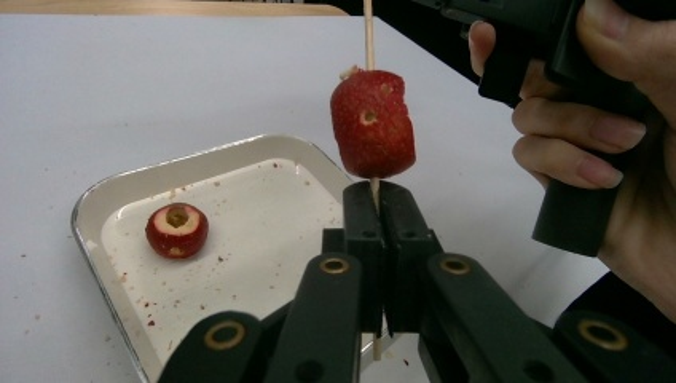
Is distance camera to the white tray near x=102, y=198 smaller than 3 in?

nope

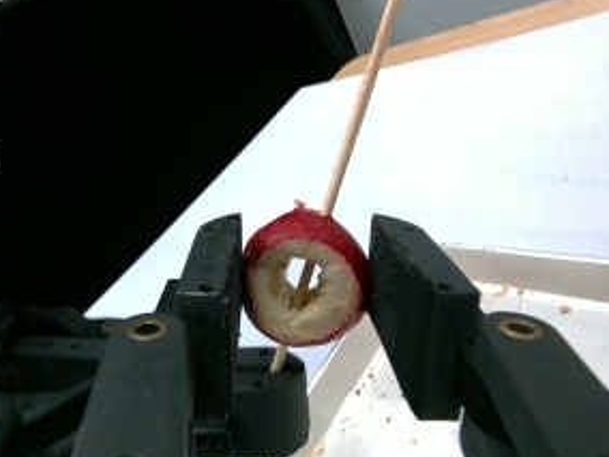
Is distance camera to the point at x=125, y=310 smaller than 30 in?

yep

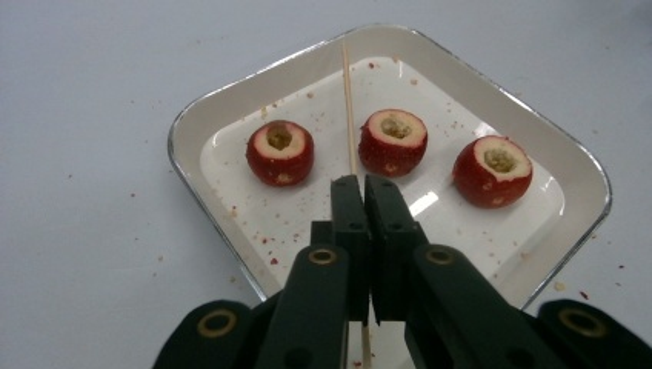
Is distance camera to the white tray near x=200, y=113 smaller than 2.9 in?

nope

